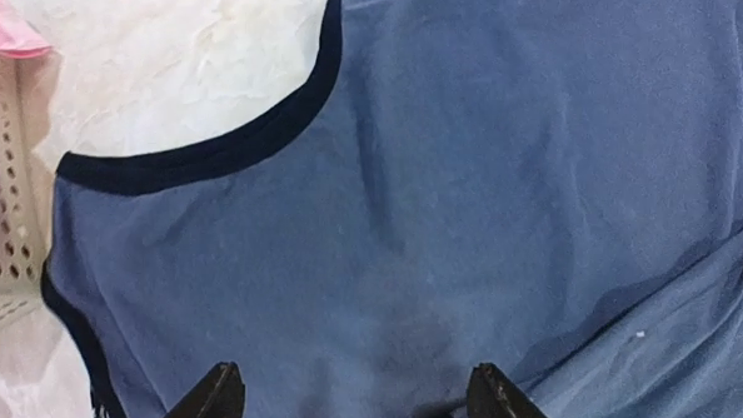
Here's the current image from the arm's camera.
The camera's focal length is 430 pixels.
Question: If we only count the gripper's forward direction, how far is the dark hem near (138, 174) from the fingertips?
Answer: 5.9 inches

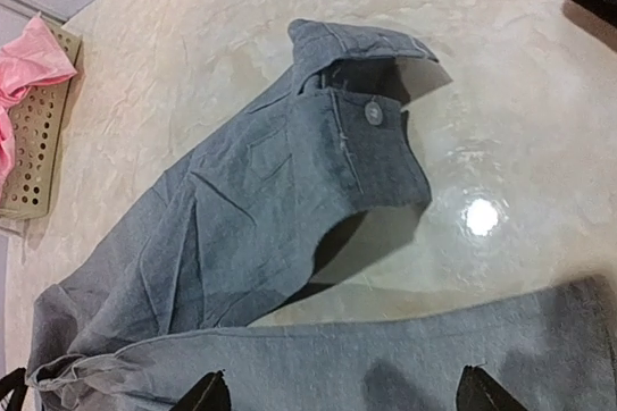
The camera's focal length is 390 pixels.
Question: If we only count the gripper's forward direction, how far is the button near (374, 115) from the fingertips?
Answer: 4.6 inches

